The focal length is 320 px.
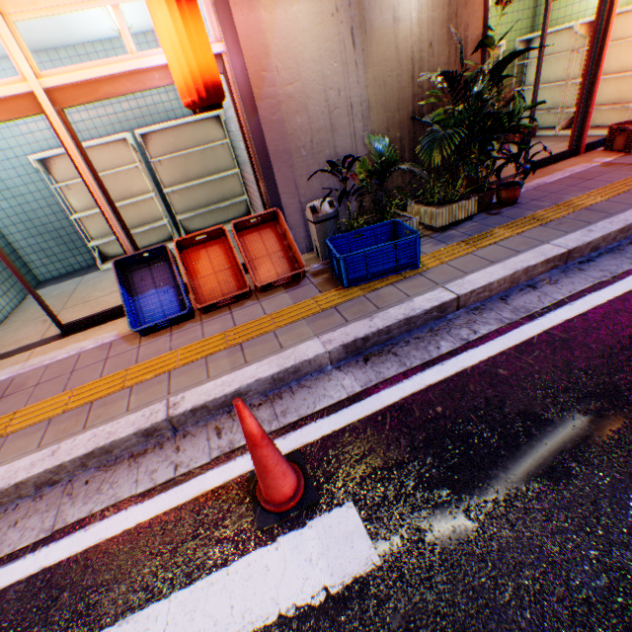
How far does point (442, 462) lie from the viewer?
1.97 meters

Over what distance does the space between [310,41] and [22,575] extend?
5165mm

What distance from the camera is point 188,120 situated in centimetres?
545

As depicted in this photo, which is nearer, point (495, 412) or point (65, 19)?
point (495, 412)

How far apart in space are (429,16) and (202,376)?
15.9ft

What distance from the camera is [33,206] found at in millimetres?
5684

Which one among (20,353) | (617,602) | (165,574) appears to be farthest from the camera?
(20,353)

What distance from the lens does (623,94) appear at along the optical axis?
628 cm

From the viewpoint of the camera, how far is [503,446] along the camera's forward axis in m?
1.97

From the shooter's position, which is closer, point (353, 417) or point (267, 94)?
point (353, 417)

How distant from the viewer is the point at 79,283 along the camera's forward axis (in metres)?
5.68

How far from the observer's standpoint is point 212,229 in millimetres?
3848

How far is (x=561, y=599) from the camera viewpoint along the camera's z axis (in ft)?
4.53

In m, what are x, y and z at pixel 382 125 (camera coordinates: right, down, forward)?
(0.88, -2.51, 4.17)

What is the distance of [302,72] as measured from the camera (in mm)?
3586

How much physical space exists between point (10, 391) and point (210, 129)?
520 cm

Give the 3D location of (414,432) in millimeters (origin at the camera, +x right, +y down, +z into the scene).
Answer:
(678, 800, 2180)

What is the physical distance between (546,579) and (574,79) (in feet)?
31.5

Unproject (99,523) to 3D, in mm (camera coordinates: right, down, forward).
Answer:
(-1447, 1388, 2109)

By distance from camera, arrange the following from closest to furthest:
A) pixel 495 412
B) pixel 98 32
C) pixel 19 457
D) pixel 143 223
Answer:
pixel 495 412 < pixel 19 457 < pixel 98 32 < pixel 143 223

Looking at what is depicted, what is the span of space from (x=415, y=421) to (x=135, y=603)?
1.93 meters

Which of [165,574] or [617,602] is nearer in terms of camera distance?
[617,602]

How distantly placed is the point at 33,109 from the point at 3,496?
3394mm
